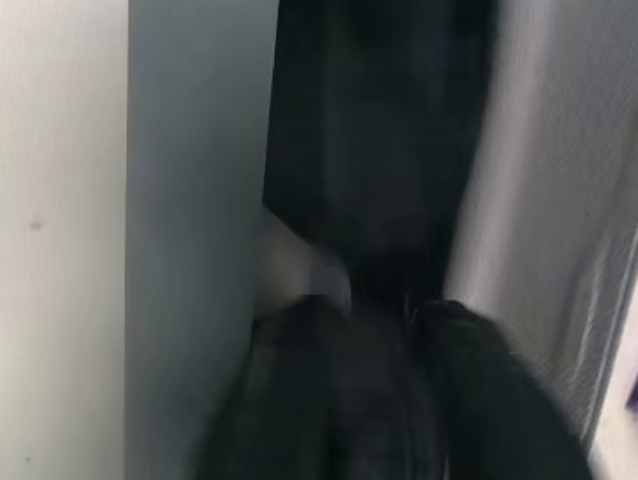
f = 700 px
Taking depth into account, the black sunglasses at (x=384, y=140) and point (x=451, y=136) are 15 mm apart.
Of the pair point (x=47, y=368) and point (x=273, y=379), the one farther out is point (x=47, y=368).
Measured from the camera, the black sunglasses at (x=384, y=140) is 140 mm away.
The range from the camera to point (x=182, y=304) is 125 mm.
